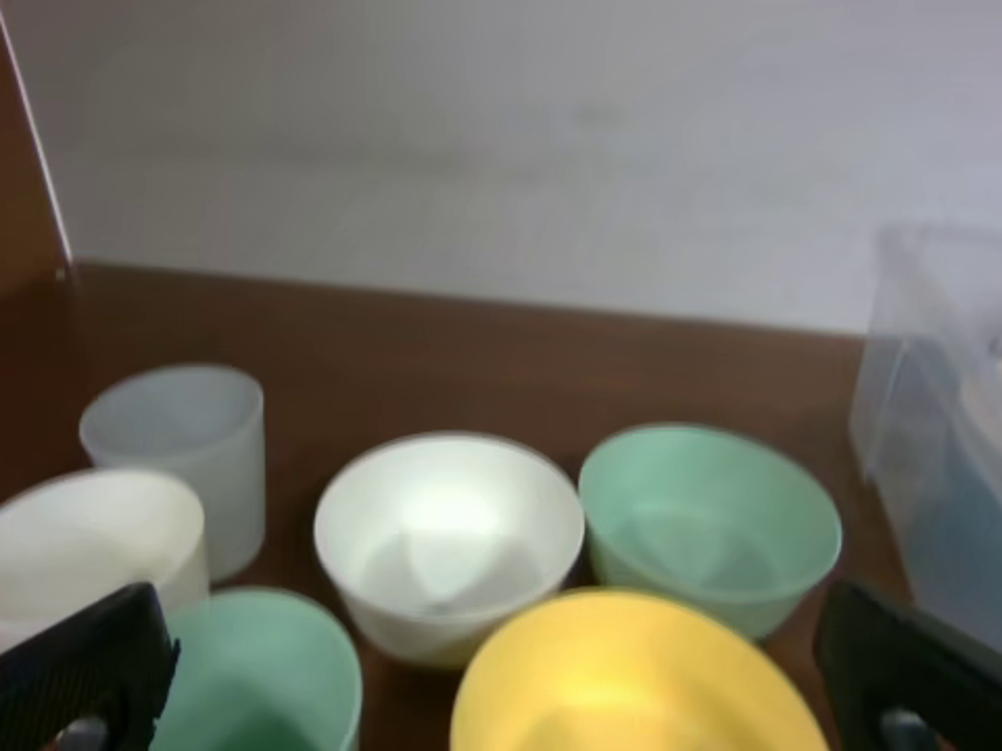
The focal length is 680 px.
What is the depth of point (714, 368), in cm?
53.5
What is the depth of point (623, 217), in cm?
58.5
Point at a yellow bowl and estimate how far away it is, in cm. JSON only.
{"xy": [612, 670], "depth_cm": 26.5}
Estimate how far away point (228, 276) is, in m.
0.667
